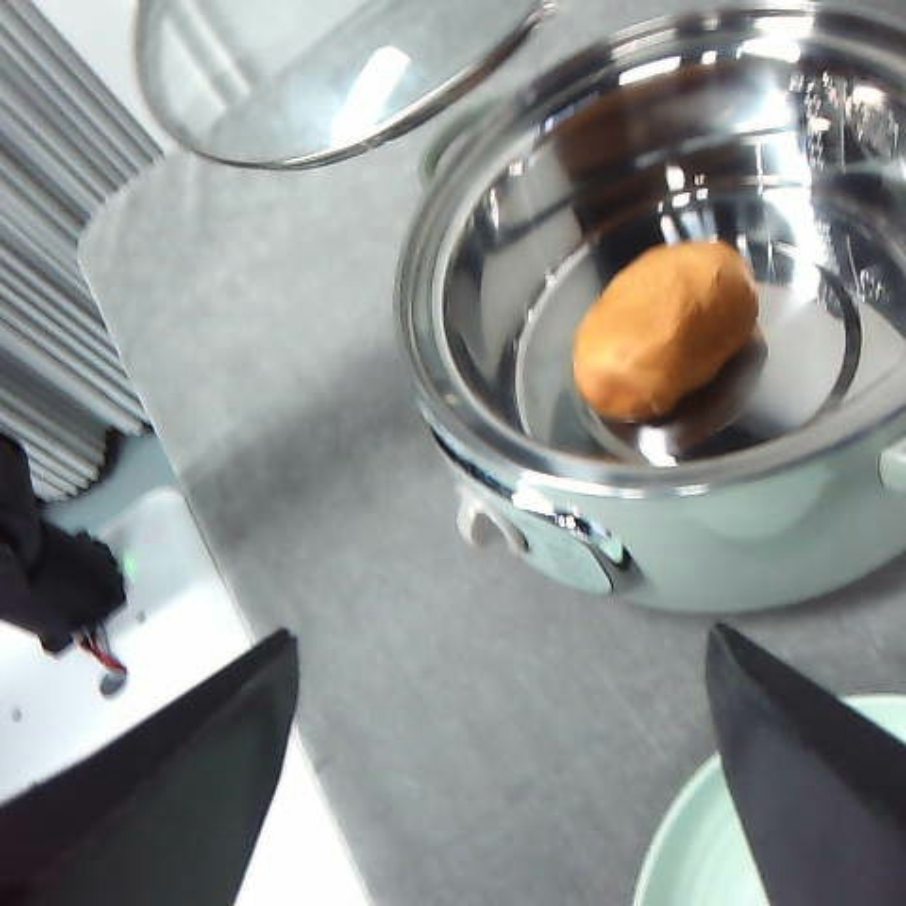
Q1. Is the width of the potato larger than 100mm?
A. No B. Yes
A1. A

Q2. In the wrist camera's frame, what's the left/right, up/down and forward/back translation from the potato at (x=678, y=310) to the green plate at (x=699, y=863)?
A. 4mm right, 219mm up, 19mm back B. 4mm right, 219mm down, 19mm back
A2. B

